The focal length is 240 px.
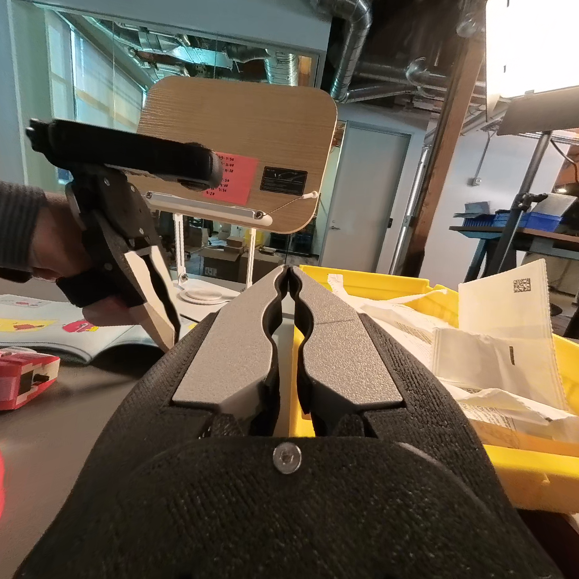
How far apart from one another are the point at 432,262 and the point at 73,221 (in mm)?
4929

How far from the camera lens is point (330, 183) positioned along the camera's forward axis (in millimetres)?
4840

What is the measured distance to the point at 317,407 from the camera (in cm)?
7.2

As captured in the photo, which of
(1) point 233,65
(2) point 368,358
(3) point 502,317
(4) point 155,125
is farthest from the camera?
(1) point 233,65

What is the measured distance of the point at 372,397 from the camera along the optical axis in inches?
2.59

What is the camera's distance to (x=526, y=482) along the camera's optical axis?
0.136 meters

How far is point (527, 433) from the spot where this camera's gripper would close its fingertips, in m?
0.188

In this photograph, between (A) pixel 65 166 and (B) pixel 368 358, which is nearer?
(B) pixel 368 358

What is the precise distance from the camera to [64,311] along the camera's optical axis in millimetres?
310

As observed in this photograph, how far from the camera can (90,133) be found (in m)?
0.167

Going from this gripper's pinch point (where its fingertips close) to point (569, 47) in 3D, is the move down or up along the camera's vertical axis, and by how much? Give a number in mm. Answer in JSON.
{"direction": "up", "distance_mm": 421}

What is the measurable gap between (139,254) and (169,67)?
4855 mm

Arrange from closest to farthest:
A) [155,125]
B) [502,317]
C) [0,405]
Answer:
[0,405] → [502,317] → [155,125]

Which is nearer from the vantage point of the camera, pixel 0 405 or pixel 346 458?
pixel 346 458

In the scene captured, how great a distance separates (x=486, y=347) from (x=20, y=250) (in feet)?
1.182

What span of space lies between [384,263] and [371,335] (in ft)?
14.066

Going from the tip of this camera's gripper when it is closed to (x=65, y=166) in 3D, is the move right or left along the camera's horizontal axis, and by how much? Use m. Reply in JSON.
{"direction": "left", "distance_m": 0.160}

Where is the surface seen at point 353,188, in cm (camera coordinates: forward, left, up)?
(383.0, -101.0, 158.6)

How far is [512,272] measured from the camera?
20.9 centimetres

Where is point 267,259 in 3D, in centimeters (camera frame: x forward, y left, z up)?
(294.8, 26.2, 36.1)

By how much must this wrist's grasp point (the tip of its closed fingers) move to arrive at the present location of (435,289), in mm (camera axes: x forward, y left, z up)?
(214, -220, -14)

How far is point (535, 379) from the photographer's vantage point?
0.592ft

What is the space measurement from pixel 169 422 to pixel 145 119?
54.2cm

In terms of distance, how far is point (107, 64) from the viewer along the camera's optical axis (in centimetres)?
375.0

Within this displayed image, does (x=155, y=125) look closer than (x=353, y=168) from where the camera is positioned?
Yes

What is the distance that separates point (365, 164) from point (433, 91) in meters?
1.176

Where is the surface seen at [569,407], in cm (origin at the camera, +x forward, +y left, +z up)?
(17.6, -20.2, -8.5)
